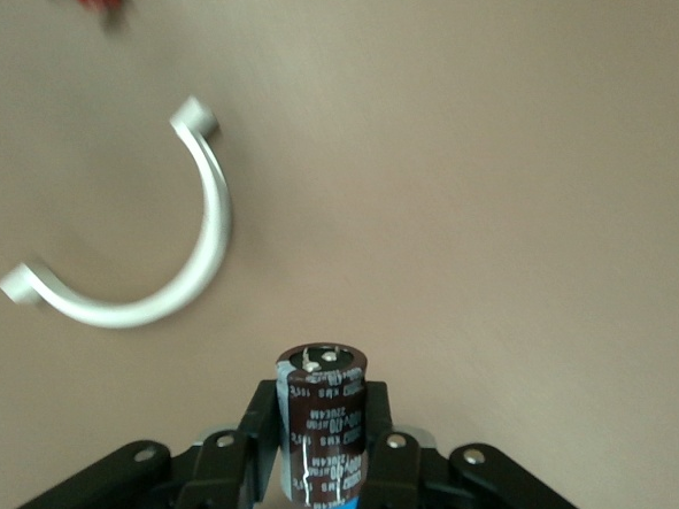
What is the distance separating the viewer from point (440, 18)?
31.9 centimetres

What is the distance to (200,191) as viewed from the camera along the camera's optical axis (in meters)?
0.335

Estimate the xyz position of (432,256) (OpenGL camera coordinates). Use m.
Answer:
(0.068, -0.002, -0.325)

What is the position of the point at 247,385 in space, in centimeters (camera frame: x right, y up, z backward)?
(-7.0, -9.9, -33.9)

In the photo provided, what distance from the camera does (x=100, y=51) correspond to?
0.337 meters

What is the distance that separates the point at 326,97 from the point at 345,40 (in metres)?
0.043

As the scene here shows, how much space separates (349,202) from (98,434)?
0.266 metres

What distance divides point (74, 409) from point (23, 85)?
0.827 ft

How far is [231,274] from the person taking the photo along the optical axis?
0.336 metres

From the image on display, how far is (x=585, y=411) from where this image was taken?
12.65 inches

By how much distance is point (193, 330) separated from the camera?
13.39 inches

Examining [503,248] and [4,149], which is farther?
[4,149]

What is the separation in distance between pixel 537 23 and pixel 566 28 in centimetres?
2.1

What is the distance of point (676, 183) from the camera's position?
31.2cm

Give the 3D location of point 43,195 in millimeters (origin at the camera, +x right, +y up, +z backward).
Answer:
(-227, 45, -344)

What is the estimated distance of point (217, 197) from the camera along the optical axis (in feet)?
1.035

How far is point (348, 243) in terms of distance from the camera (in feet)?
1.080

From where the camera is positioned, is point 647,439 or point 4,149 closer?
point 647,439

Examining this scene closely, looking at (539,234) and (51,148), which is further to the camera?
(51,148)

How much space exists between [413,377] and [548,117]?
21.3 centimetres

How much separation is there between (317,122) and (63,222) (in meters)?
0.209
